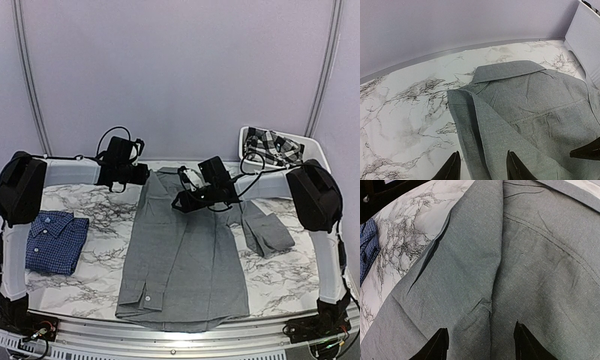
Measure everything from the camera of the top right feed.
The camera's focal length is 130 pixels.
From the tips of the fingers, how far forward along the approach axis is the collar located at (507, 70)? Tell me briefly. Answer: About 180 mm.
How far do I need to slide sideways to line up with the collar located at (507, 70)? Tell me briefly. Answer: Looks like 49 mm to the right.
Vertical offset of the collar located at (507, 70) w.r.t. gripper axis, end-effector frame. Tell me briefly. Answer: 25 mm up in the tool frame.
